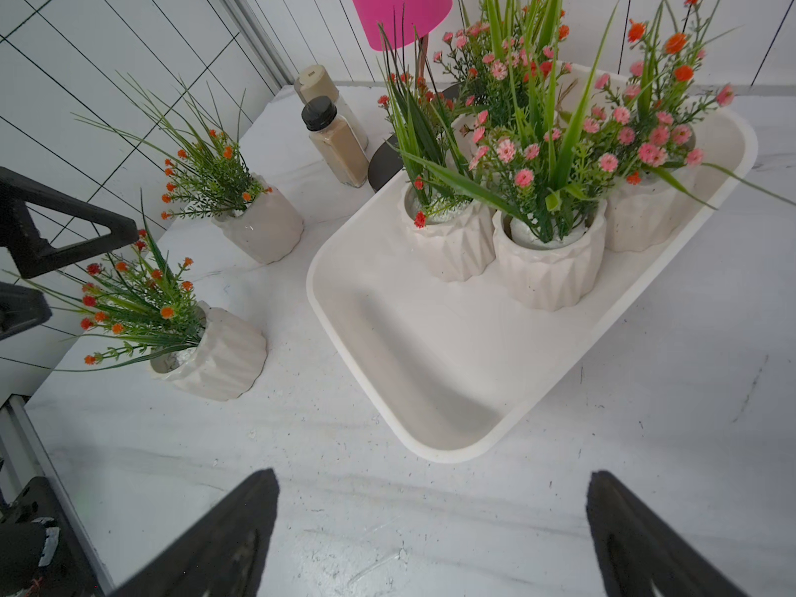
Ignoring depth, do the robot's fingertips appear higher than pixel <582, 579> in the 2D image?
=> Yes.
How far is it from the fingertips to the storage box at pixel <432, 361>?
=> Close to 237mm.
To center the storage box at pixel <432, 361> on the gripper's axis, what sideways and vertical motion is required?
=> Move 1mm to the left and 113mm down.
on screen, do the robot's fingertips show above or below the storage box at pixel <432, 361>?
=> The robot's fingertips appear below the storage box at pixel <432, 361> in the camera image.
